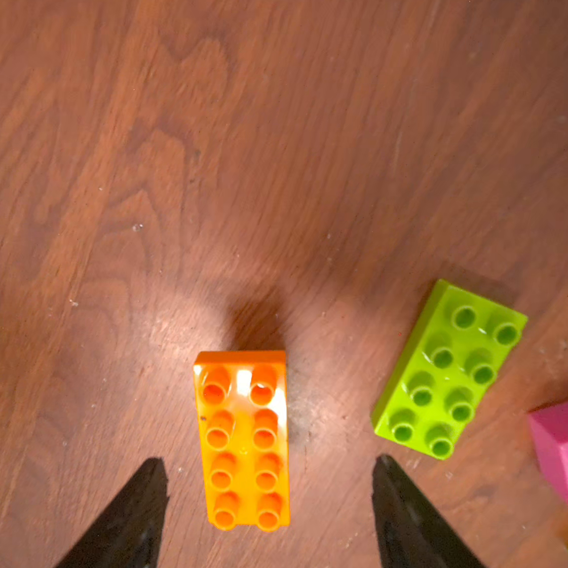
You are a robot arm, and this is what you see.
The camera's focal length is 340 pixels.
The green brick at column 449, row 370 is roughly 3 cm across.
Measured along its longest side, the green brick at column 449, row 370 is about 6 cm.
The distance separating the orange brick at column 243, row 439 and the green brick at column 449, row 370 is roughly 8 cm.
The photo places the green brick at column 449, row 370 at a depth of 13 cm.
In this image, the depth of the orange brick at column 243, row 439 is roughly 12 cm.
